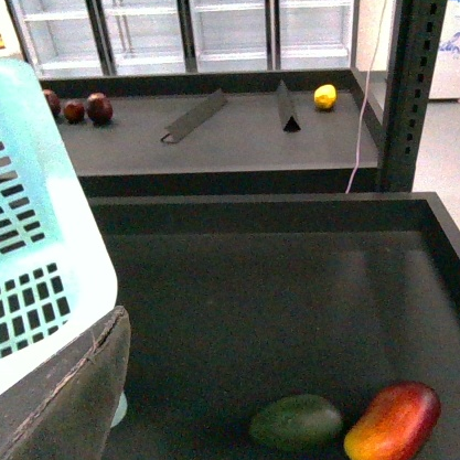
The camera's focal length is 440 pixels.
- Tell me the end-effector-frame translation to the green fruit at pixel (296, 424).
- Right: 1.5 cm, down: 33.8 cm and forward: 21.7 cm
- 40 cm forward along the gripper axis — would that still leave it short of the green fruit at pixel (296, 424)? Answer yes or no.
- No
